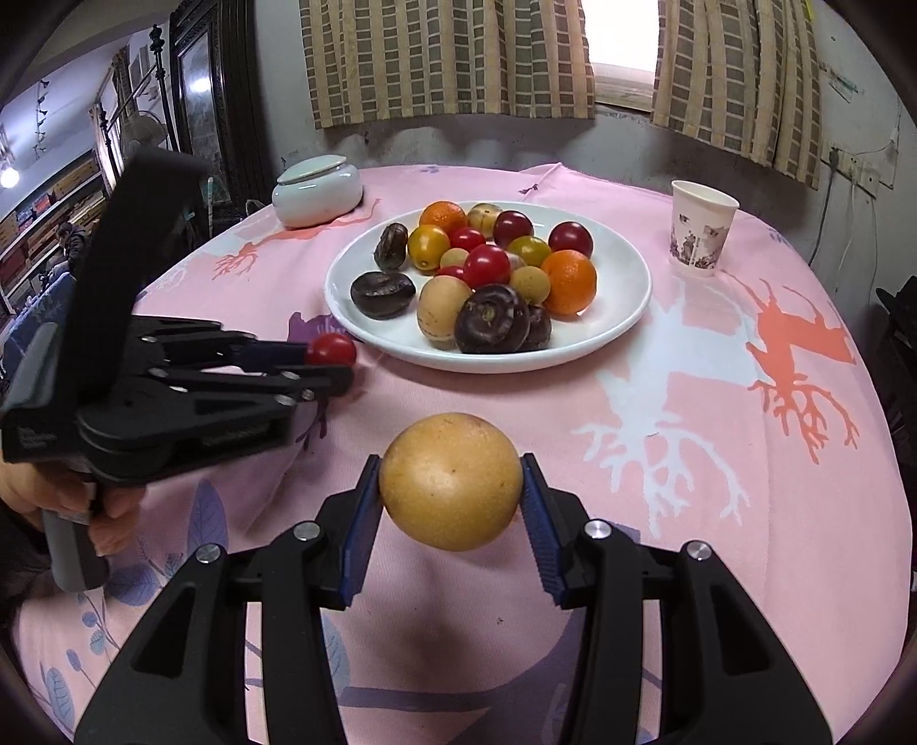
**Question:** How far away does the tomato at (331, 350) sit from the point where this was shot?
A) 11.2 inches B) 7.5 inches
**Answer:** B

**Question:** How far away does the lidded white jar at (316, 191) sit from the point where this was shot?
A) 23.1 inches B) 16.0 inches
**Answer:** B

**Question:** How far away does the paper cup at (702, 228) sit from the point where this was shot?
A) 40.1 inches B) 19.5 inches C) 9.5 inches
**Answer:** C

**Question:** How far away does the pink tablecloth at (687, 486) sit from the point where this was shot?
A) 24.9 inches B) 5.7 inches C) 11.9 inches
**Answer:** B

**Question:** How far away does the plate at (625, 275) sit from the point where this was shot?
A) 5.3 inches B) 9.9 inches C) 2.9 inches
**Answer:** B

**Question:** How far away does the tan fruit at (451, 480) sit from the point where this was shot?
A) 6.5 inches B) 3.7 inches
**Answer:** B

